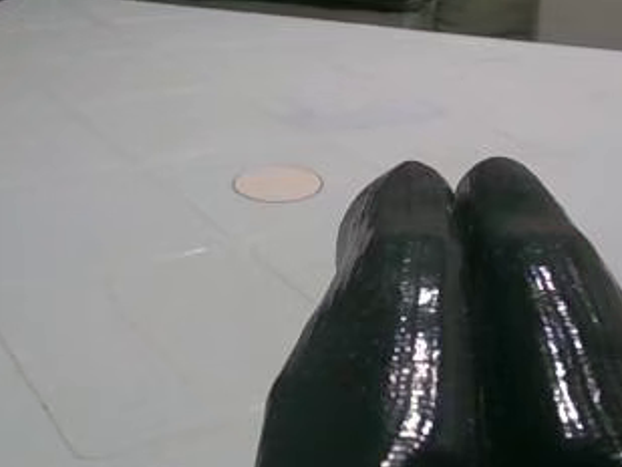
- Give me the direct distance from the surface at <186, 300> to the surface at <238, 43>.
- 49.8 centimetres
- Give me the direct distance from the surface at <166, 441> to the surface at <47, 345>.
- 7.2 centimetres
- Give me the direct distance from the surface at <574, 302> to the surface at <93, 429>.
- 22.9 centimetres
- What distance is the surface at <238, 43> from the camera at?
- 78.6 centimetres
- How far is the surface at <186, 300> from me, looking through this camera?
- 33.6 centimetres
